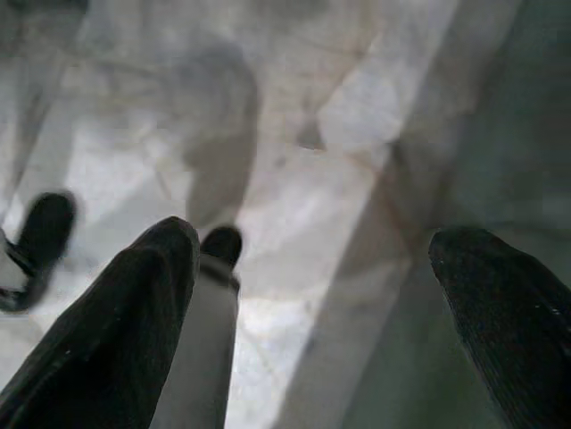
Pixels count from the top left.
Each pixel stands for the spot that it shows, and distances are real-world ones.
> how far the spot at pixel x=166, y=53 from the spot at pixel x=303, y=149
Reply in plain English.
The distance separating the spot at pixel x=166, y=53 and the spot at pixel x=303, y=149 is roughly 29 centimetres.
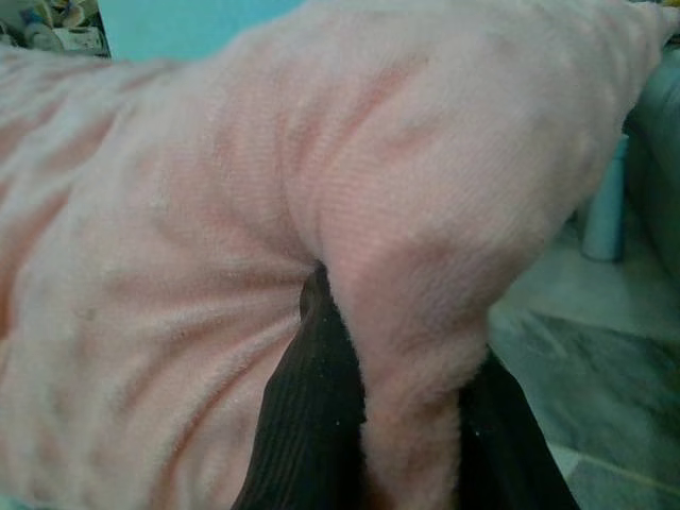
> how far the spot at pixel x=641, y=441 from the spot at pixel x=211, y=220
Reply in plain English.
The distance separating the spot at pixel x=641, y=441 and the spot at pixel x=211, y=220 is roughly 71 centimetres.
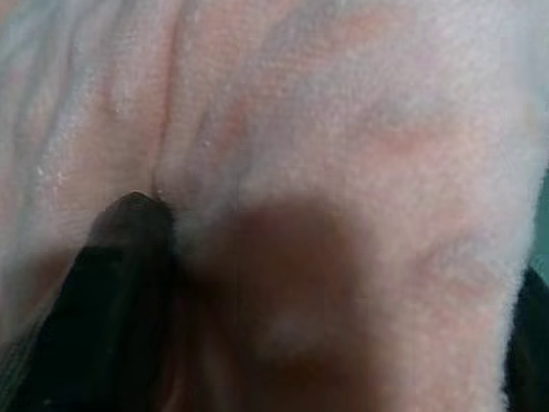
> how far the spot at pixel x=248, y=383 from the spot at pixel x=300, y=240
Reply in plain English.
The distance separating the spot at pixel x=248, y=383 and the spot at pixel x=300, y=240 is roughly 2 centimetres.
